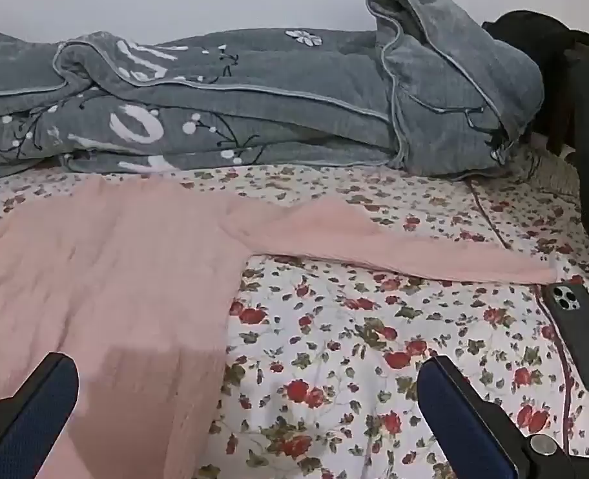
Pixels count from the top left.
<question>is point [344, 174] more distant from the lens than point [250, 200]
True or false?</question>
<answer>True</answer>
<question>How far does point [170, 442] lie from the point of view of this shot? Tell me briefly.</question>
<answer>The camera is separated from point [170, 442] by 25.6 cm.</answer>
<question>Say the depth of point [405, 423]. Tell me briefly.</question>
<answer>From the lens, point [405, 423] is about 27.4 cm away.</answer>
<question>In terms of distance to the camera, which is greater: point [294, 173] or point [130, 310]? Tell me briefly.</question>
<answer>Between point [294, 173] and point [130, 310], the greater distance from the camera belongs to point [294, 173].</answer>
<question>Quick one: depth of point [330, 143]? Tell me briefly.</question>
<answer>Point [330, 143] lies at roughly 69.6 cm from the camera.</answer>
